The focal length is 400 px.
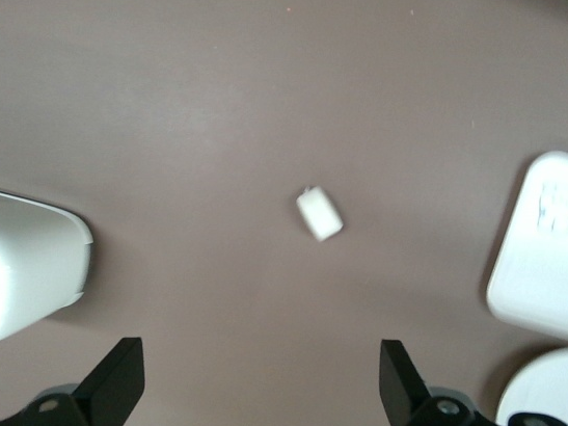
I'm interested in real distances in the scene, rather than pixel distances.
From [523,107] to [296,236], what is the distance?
1.100 ft

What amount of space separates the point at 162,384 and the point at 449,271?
42.6 cm

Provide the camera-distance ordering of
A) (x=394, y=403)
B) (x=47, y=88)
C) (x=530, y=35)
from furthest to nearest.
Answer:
(x=47, y=88), (x=530, y=35), (x=394, y=403)

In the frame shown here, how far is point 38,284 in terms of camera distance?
0.44m

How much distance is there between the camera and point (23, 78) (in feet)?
1.75

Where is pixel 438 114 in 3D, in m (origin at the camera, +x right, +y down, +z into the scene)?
(0.199, -0.126, 0.513)

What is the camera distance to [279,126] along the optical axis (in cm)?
52.4

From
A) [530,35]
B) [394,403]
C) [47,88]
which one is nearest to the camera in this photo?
[394,403]

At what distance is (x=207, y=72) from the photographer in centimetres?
52.1

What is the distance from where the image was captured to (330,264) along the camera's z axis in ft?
1.77

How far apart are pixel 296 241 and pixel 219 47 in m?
0.27

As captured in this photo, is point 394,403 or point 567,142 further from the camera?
point 567,142

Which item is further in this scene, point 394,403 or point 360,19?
point 360,19

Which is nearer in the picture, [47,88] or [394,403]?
[394,403]

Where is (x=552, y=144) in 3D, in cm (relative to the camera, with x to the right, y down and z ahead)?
(34.6, -8.7, 51.0)

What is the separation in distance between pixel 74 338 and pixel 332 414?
1.244 ft

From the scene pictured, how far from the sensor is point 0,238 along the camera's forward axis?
40.5 cm

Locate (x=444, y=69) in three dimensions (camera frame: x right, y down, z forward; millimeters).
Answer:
(205, -183, 507)

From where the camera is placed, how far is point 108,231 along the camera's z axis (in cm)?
54.9

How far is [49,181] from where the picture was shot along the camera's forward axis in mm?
545

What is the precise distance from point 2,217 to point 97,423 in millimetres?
432

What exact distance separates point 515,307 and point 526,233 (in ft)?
0.33

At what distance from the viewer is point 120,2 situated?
517 mm
